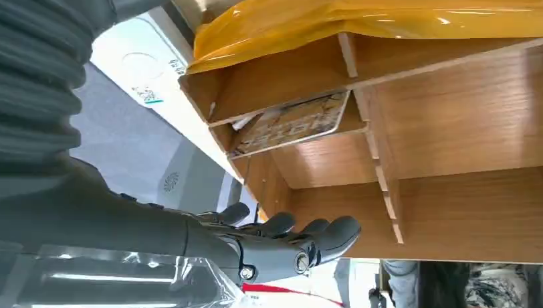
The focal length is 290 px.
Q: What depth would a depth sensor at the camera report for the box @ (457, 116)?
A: roughly 0.179 m
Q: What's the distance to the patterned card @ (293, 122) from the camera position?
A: roughly 0.135 m
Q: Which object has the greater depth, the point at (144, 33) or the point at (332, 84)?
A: the point at (144, 33)
